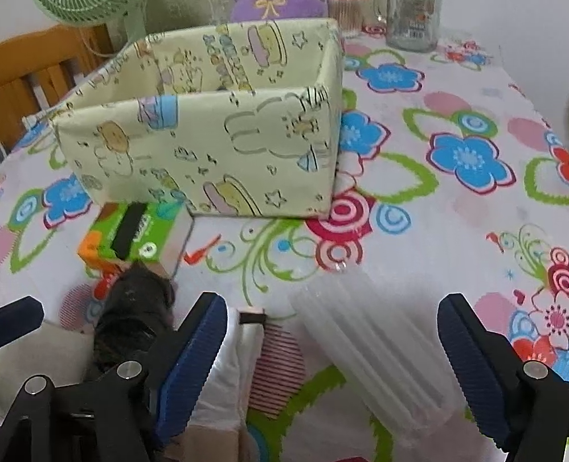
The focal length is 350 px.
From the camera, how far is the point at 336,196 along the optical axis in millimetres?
254

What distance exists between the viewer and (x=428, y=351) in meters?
0.168

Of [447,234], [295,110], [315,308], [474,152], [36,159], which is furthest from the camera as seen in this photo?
[36,159]

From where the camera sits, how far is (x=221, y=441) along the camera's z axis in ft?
0.433

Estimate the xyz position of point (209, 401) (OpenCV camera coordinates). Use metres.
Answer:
(-0.035, 0.077, 0.143)

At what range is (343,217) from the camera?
9.39 inches

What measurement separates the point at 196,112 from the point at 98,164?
93 millimetres

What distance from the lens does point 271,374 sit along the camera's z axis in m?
0.173

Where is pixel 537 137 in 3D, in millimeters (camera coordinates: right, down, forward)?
(255, -93, 279)

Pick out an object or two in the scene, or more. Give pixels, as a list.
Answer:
- clear ribbed plastic pack (380, 358)

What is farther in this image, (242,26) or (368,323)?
(242,26)

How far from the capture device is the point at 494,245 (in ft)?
0.672

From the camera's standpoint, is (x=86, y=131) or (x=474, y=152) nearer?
(x=86, y=131)

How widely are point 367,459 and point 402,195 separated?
180mm

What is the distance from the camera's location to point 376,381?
0.535ft

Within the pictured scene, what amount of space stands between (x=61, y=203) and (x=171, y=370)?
0.963 ft

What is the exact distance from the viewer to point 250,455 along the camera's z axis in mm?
146

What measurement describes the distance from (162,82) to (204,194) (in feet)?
0.566
